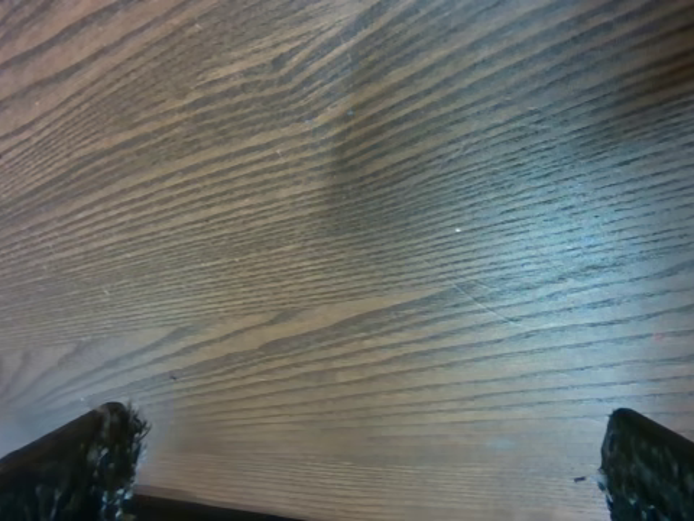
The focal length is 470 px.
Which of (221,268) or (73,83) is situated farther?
(221,268)

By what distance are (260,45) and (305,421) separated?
200 millimetres

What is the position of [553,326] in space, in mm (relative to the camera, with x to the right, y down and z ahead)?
(72, 23, 159)

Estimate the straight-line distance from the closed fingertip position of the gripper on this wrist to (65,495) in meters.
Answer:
0.054

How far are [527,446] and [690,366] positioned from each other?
0.083 m

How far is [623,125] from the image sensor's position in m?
0.111

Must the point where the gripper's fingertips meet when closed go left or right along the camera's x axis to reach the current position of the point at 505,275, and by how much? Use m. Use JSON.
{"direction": "right", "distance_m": 0.047}

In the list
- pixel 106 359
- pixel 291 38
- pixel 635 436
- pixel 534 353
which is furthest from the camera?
pixel 106 359

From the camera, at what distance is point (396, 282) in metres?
0.173

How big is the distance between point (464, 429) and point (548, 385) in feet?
0.177

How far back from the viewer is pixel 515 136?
0.123m

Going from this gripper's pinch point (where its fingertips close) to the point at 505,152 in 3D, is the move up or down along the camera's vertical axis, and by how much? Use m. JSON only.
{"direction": "up", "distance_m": 0.064}

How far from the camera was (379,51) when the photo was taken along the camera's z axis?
12.3 cm

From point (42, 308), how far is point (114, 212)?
0.132 meters

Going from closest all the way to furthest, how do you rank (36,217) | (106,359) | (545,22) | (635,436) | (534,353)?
(635,436), (545,22), (534,353), (36,217), (106,359)

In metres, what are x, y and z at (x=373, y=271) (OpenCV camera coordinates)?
(0.010, 0.004, 0.174)

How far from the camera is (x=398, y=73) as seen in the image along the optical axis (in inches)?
4.92

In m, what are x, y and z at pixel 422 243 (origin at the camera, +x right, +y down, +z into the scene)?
(0.026, -0.006, 0.158)

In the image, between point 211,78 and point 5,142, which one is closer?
point 211,78

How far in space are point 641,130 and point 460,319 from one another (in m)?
0.088

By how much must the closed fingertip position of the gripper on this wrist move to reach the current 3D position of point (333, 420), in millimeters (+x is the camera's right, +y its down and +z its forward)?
(-13, 52, 159)

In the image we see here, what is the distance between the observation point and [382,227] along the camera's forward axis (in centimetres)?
16.0

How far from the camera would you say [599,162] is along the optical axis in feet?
0.390

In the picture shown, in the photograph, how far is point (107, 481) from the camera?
0.087 metres

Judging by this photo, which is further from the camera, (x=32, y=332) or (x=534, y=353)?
(x=32, y=332)

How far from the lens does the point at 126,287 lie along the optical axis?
246 mm

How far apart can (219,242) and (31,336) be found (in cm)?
21.8
